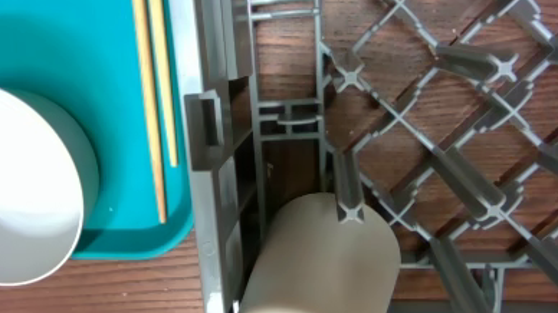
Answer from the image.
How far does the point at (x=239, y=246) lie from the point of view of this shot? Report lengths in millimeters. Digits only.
219
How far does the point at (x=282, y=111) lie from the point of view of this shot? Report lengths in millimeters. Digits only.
255
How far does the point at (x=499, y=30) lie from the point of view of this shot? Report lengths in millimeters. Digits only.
245
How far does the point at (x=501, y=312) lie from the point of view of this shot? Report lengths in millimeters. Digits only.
277
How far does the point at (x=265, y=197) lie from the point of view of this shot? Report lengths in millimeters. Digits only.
270
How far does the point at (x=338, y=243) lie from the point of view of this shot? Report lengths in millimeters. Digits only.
212
